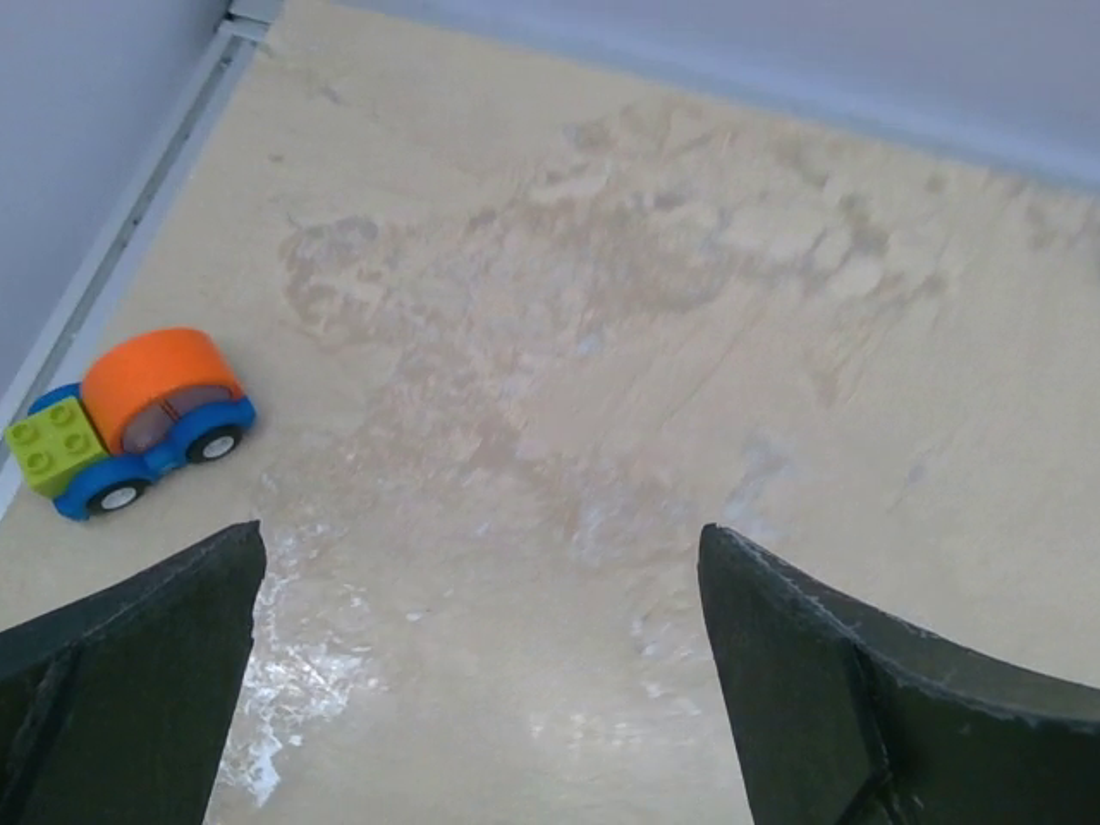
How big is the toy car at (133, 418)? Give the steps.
Physical span ~ 9.4 cm
Edge pixels: (24, 476), (230, 369)
Apparent span = sqrt((230 - 24)**2 + (476 - 369)**2) = 232 px
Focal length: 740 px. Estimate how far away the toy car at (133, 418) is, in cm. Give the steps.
Depth = focal length * physical span / apparent span = 740 * 9.4 / 232 = 30.0 cm
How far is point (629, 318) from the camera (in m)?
0.413
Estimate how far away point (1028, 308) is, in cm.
45.2
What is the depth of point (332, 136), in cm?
43.5
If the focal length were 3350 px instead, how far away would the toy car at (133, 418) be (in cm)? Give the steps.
Depth = focal length * physical span / apparent span = 3350 * 9.4 / 232 = 135.7 cm
